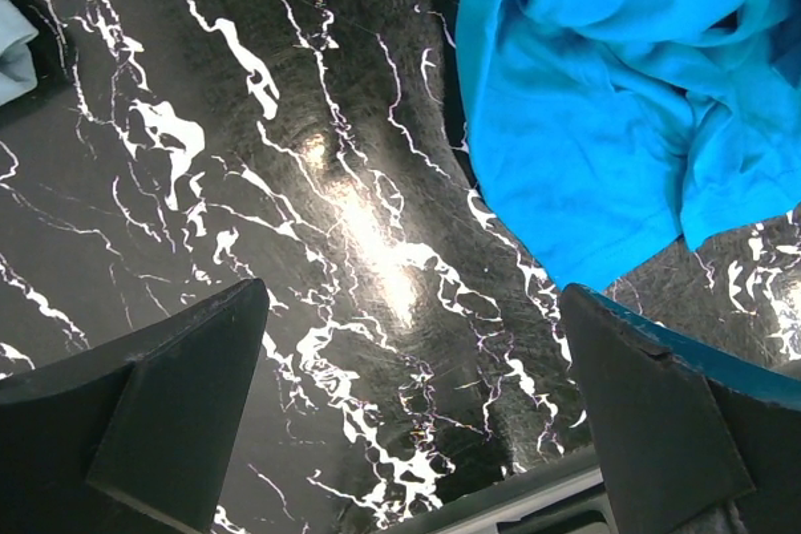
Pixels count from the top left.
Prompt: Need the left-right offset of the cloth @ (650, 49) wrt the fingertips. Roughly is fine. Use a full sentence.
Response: The side offset from the fingertips to the cloth @ (650, 49) works out to 4 in right.

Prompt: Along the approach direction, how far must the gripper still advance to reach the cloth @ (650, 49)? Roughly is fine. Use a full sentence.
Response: Ignoring sideways offset, the cloth @ (650, 49) is ahead of the fingertips along the gripper's pointing direction by 6 in.

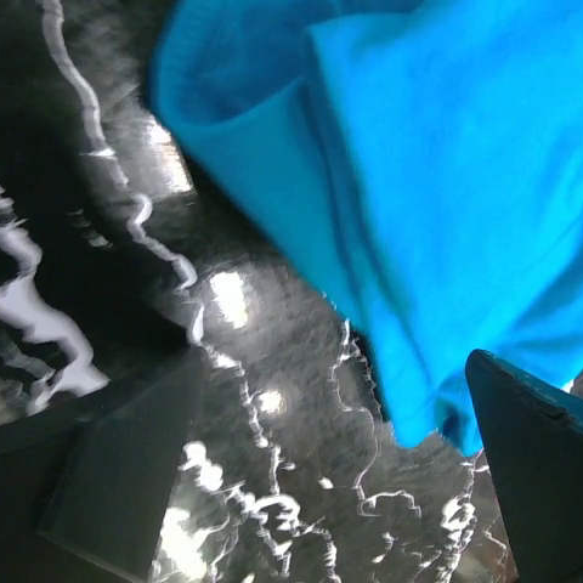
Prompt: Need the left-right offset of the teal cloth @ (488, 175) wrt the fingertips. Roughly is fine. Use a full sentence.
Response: The side offset from the fingertips to the teal cloth @ (488, 175) works out to 2 in right.

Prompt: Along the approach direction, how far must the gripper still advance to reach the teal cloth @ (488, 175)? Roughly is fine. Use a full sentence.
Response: Ignoring sideways offset, the teal cloth @ (488, 175) is ahead of the fingertips along the gripper's pointing direction by 2 in.

